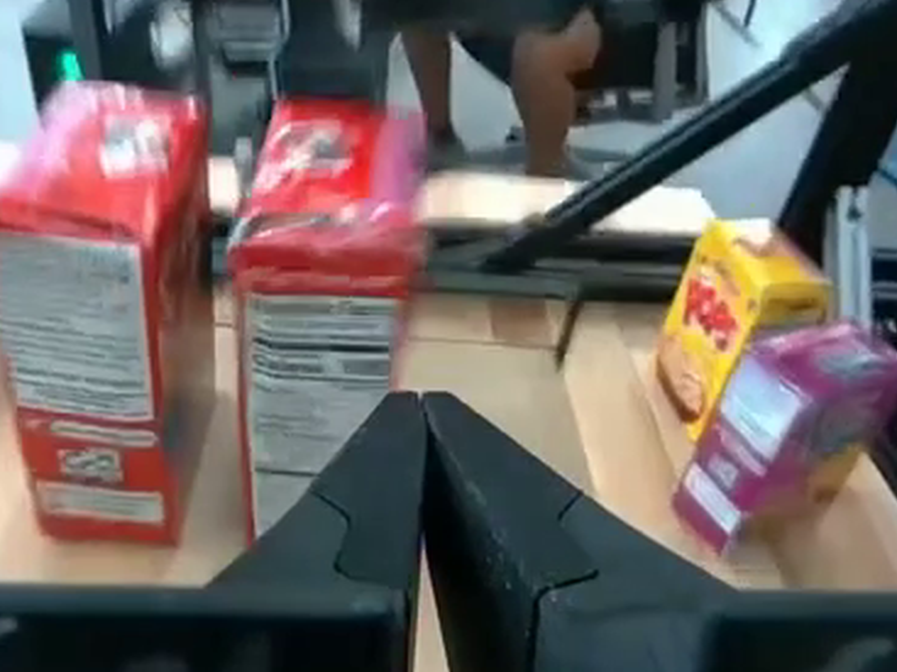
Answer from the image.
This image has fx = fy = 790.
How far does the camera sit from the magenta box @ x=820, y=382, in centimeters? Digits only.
37.1
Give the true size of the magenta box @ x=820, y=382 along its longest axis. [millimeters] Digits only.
141
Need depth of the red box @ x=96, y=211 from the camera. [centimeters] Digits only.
18.1
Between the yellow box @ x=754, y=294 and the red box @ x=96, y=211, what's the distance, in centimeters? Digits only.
38.2
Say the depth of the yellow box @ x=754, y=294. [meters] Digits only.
0.439
